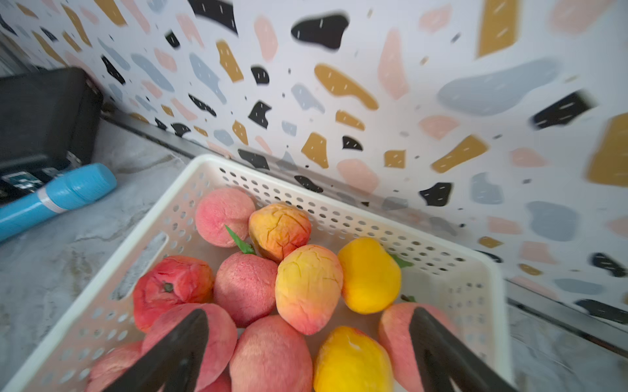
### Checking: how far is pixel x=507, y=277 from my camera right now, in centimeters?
29 cm.

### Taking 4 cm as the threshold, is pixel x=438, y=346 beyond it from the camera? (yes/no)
Yes.

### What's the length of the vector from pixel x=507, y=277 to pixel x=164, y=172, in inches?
20 in.

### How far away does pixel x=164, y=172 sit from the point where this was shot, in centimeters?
34 cm.

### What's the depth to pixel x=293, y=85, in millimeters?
222 mm.

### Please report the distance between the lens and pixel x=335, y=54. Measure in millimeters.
183 mm.

